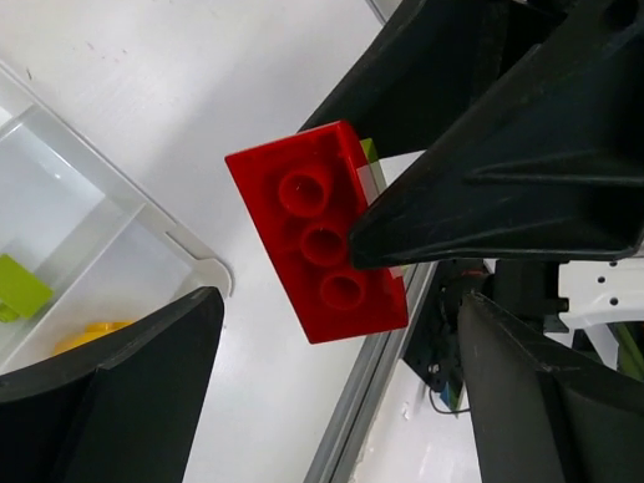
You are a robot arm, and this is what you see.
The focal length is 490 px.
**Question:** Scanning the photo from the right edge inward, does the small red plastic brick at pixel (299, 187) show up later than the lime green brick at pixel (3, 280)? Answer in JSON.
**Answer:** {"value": "no"}

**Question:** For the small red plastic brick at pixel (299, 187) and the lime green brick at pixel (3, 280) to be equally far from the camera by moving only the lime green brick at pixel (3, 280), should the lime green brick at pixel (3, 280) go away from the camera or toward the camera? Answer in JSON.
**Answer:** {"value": "toward the camera"}

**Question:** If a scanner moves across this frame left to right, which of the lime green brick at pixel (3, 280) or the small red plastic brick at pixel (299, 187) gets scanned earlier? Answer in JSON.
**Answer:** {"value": "the lime green brick"}

